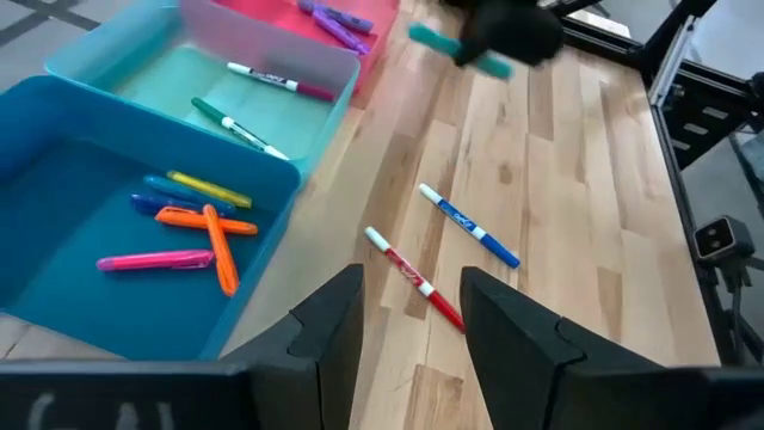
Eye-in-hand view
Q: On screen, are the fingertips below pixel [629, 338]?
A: No.
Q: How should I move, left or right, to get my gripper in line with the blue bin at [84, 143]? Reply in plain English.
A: From the hand's current position, the blue bin at [84, 143] is to the left.
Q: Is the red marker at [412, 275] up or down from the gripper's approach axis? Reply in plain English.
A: In gripper coordinates, the vertical direction toward the red marker at [412, 275] is down.
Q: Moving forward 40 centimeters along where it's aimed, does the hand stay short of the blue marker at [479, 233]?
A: no
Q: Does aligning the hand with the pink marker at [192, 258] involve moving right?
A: no
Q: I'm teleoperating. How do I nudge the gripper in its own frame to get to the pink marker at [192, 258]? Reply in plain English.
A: Measured from the fingertips in the gripper frame, the pink marker at [192, 258] lies 0.175 meters left, 0.089 meters down and 0.201 meters forward.
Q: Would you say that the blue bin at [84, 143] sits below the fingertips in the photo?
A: No.
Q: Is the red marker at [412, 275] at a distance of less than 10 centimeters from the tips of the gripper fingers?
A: no
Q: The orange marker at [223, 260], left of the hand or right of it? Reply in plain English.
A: The lateral correction needed for the orange marker at [223, 260] is to the left.
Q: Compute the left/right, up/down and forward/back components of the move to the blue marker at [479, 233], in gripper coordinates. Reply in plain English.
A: The TCP reaches the blue marker at [479, 233] after a tool-frame translation of 0.090 meters right, 0.101 meters down and 0.288 meters forward.
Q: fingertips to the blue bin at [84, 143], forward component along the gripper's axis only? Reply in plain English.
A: Along the gripper's pointing direction, the blue bin at [84, 143] lies ahead of the fingertips by 0.284 meters.
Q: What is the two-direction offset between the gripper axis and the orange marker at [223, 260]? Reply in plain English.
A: To center the orange marker at [223, 260] on the tool axis, the gripper moves 0.150 meters left and 0.093 meters down.
